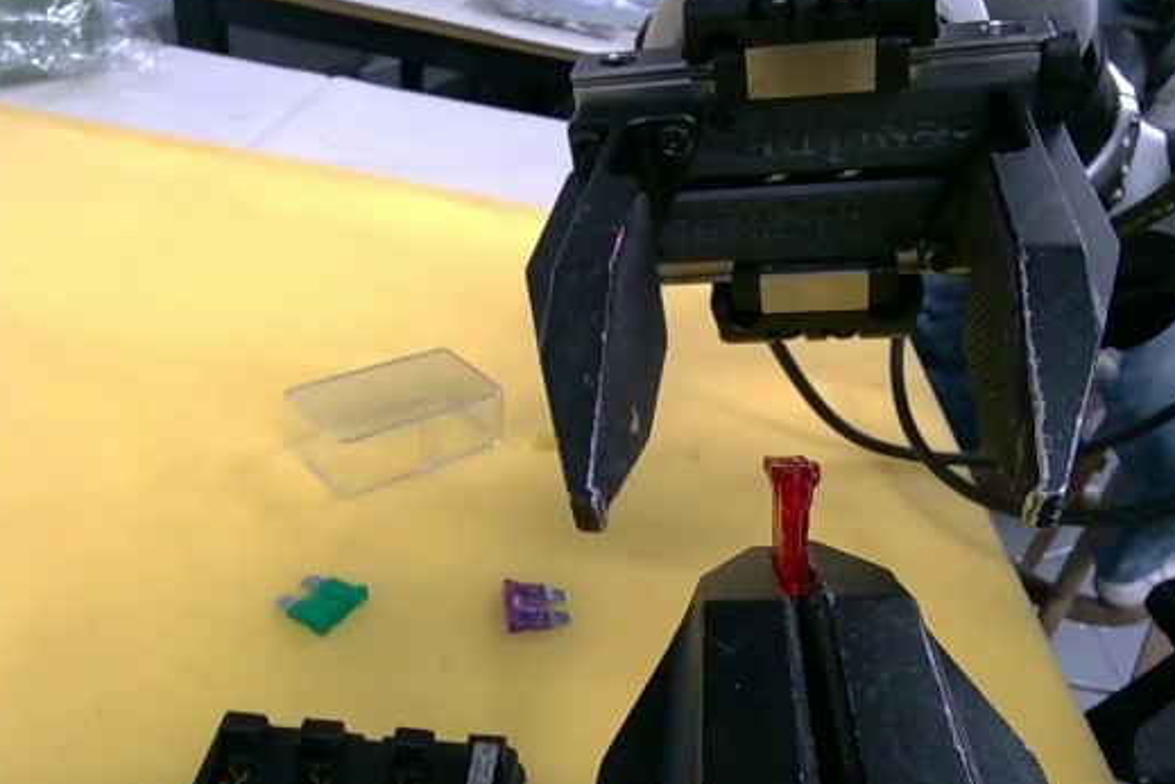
Which is nearer the left edge of the frame, the purple fuse at pixel column 533, row 608 or the red fuse at pixel column 786, row 522?
The purple fuse.
Advising a photographer using on-camera flash on two matching objects: which risks being underexposed, the red fuse at pixel column 786, row 522 or the purple fuse at pixel column 533, row 608?
The purple fuse.
Of the two ends of the x-interval covering the red fuse at pixel column 786, row 522 and the green fuse at pixel column 327, row 603, which, left or right, is set by the green fuse at pixel column 327, row 603?
Left.
If the purple fuse at pixel column 533, row 608 and the green fuse at pixel column 327, row 603 traded places, would the green fuse at pixel column 327, row 603 end up to the right or left of the purple fuse at pixel column 533, row 608?
Right.
